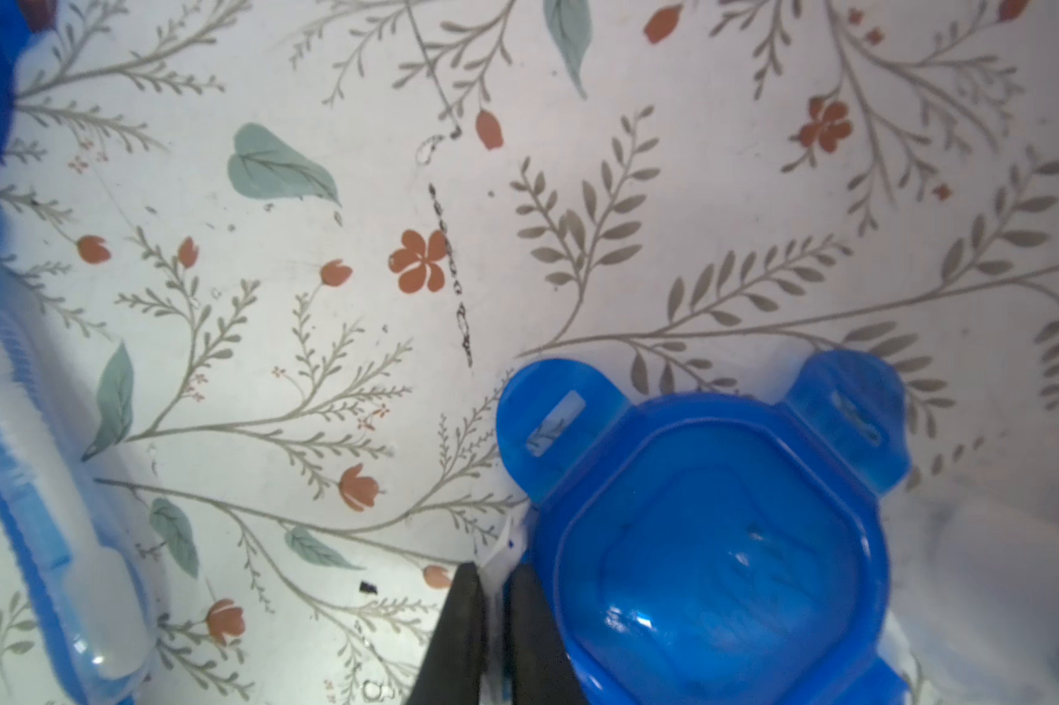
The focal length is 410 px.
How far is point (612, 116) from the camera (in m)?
0.107
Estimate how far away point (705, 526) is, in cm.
10.5
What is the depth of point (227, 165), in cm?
11.2
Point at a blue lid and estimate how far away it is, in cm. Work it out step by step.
Pixel: (709, 548)
Opposite edges: (533, 549), (882, 538)
Apparent span = sqrt((882 - 533)**2 + (549 - 538)**2) = 349 px
True span ~ 8.7 cm
Depth = focal length * true span / apparent span = 410 * 8.7 / 349 = 10.2 cm
